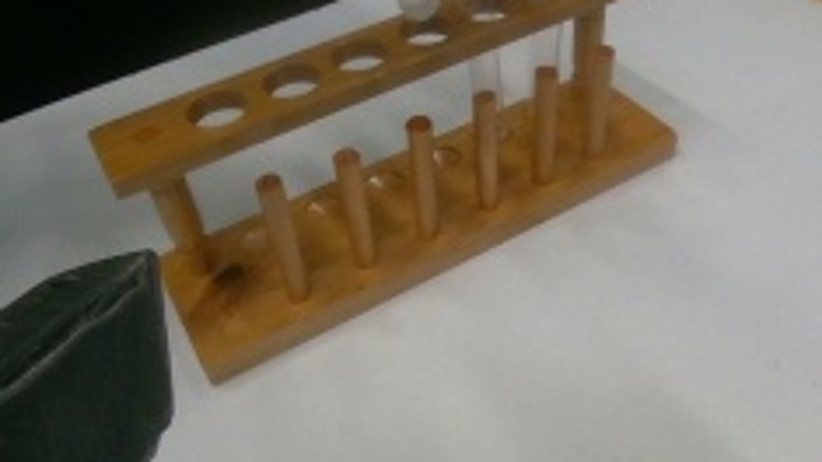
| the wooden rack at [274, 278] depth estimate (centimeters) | 31.4 |
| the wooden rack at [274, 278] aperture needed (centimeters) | 10.4 |
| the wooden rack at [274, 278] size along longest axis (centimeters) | 19.7 |
